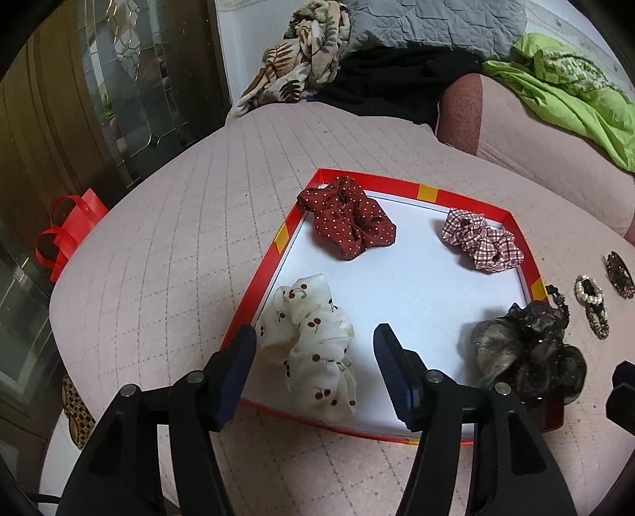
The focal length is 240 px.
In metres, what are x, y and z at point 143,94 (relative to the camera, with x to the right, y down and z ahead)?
(-0.592, -0.587, 0.518)

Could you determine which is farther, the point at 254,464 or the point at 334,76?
the point at 334,76

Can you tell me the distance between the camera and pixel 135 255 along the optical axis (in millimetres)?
256

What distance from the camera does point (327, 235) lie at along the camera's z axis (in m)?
0.208

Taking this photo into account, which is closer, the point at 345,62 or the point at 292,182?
the point at 292,182

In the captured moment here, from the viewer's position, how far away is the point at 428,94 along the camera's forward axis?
18.18 inches

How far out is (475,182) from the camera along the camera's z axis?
0.342 m

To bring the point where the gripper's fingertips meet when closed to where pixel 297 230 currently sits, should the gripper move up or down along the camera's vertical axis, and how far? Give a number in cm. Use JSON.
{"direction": "up", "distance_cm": 7.1}

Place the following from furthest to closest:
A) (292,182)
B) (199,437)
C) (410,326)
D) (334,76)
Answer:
(334,76), (292,182), (410,326), (199,437)

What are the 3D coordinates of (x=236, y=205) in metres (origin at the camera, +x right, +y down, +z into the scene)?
(-0.104, -0.078, 0.301)

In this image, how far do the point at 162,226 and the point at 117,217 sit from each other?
15.9 centimetres

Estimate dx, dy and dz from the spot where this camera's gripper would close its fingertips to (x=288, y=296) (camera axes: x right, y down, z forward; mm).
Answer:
(-15, -17, 7)

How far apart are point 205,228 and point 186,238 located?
27 mm

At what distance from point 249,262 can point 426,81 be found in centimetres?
60.1

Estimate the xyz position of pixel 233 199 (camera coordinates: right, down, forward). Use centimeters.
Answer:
(-11.2, -9.0, 31.1)

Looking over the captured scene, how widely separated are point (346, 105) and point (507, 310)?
0.589 m

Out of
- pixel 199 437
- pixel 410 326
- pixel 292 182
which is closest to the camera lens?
pixel 199 437

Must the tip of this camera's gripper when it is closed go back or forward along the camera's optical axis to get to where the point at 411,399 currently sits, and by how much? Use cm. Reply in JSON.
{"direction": "back", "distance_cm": 6.3}

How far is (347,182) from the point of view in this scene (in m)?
0.241

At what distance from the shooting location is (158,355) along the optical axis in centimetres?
17.0

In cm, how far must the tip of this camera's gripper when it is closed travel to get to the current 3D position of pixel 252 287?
7.1

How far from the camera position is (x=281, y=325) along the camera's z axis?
0.443ft

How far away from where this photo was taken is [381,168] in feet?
1.160

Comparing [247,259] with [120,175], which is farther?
[120,175]

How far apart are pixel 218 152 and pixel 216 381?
19.17 inches

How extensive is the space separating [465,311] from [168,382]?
0.258 m

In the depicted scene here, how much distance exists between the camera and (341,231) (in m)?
0.208
